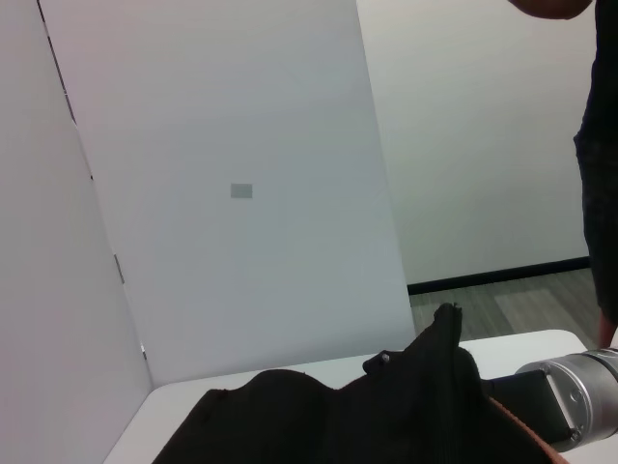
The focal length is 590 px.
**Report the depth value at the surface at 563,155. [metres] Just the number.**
2.66

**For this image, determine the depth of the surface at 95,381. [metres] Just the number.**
0.76

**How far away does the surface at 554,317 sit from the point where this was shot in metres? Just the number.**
2.60

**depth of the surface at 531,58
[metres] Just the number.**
2.51

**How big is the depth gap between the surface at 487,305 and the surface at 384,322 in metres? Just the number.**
1.98

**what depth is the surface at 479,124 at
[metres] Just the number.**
2.61

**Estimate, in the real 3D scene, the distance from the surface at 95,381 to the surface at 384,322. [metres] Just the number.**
0.41

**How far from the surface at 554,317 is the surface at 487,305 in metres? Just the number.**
0.33

